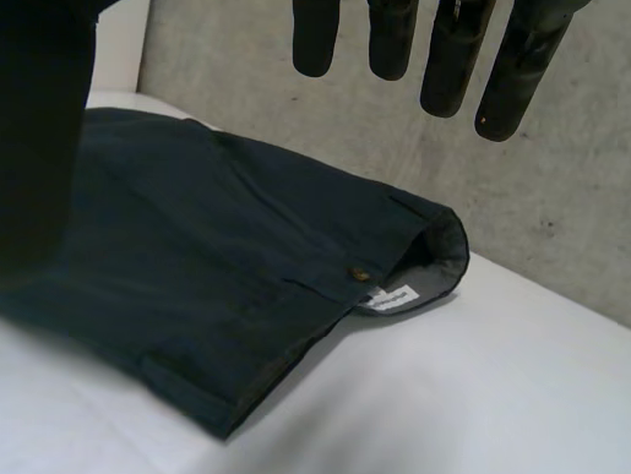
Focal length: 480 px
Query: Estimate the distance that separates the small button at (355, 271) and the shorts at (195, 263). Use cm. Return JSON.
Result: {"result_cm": 13.3}
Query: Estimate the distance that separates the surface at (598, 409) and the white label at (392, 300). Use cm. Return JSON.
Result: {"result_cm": 19.1}
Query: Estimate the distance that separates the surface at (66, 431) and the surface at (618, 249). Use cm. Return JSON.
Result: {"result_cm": 61.1}
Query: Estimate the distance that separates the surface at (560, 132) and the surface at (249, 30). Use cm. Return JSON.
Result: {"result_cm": 50.6}
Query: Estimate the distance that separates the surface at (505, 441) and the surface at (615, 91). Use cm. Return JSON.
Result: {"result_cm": 43.6}
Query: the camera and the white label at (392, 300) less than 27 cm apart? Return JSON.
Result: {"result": false}
